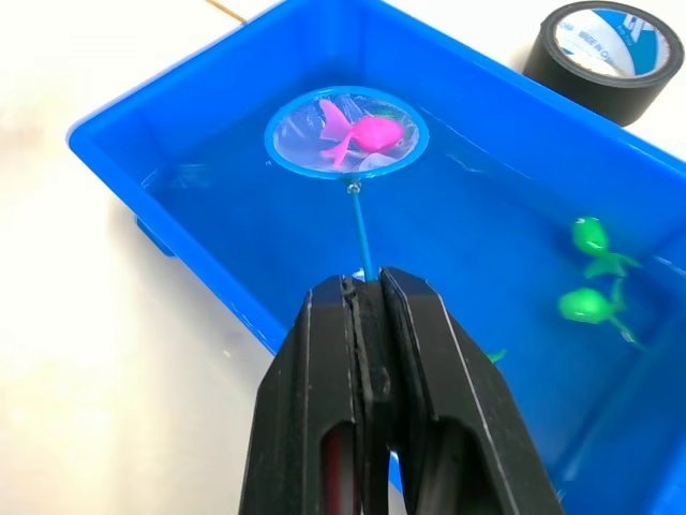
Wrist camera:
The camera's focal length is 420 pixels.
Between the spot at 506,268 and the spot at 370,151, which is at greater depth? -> The spot at 506,268.
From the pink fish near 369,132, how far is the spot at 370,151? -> Approximately 0.013 meters.
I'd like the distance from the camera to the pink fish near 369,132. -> Approximately 0.198 meters.
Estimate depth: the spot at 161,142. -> Approximately 0.241 meters.
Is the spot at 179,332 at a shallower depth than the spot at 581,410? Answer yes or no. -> No.
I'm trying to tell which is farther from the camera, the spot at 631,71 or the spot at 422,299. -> The spot at 631,71.
